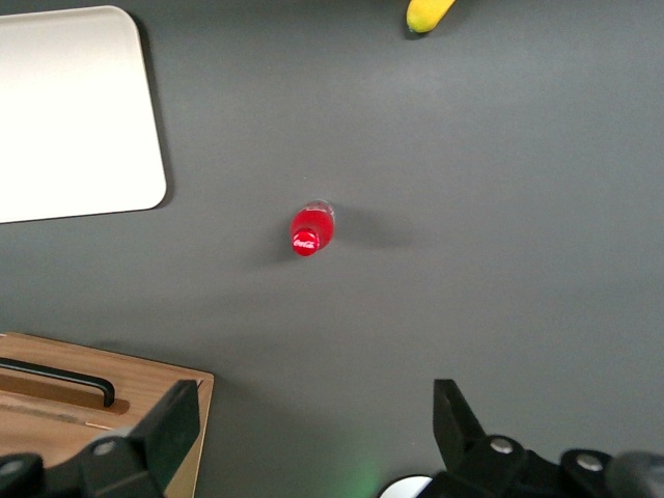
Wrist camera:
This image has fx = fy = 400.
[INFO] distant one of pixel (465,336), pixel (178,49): Pixel (465,336)
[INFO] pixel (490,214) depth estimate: 575 mm
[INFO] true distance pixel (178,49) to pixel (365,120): 264 mm
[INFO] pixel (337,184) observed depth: 564 mm
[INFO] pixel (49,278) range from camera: 590 mm
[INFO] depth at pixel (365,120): 546 mm
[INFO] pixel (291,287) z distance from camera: 596 mm
